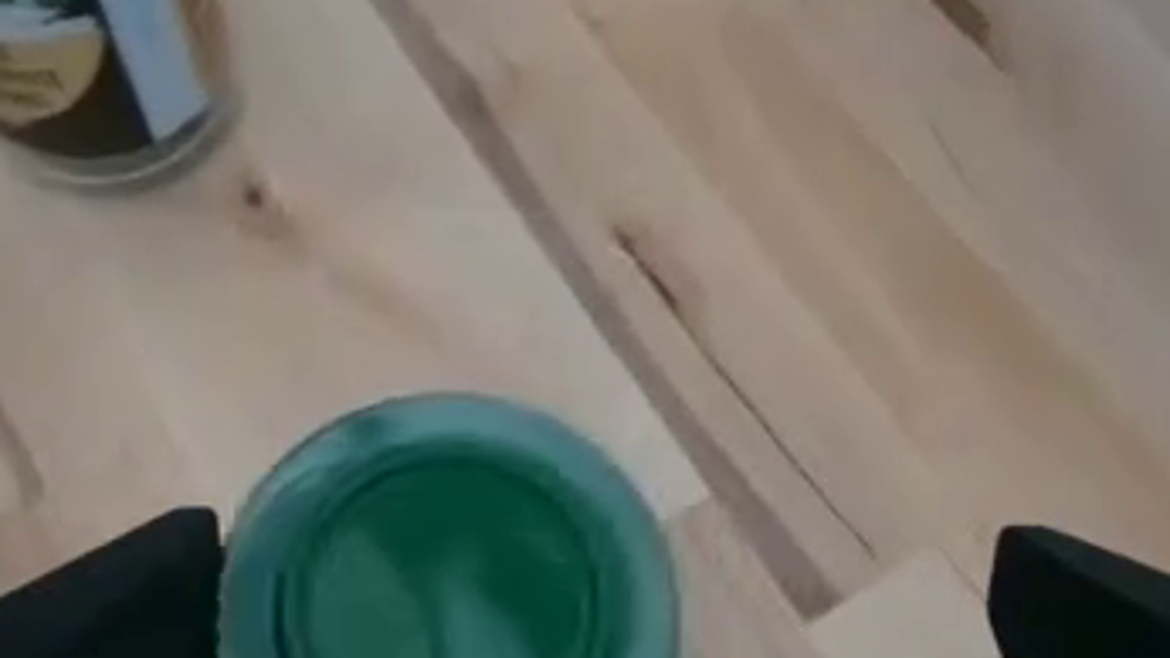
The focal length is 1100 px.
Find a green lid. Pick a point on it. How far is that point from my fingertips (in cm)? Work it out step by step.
Where the fingertips would meet: at (619, 565), depth ~ 10.9 cm
Green lid: at (449, 622), depth ~ 10.4 cm
Ahead = object depth - fingertip depth = 10.4 - 10.9 = -0.5 cm
Right of the fingertips ~ -1.6 cm
Down from the fingertips ~ 0.4 cm
Distance = sqrt(ahead**2 + right**2 + down**2) = sqrt((-0.5)**2 + (-1.6)**2 + 0.4**2) = 1.7 cm
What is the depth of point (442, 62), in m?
0.275
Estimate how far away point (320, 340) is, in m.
0.239
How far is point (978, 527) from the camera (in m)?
0.227
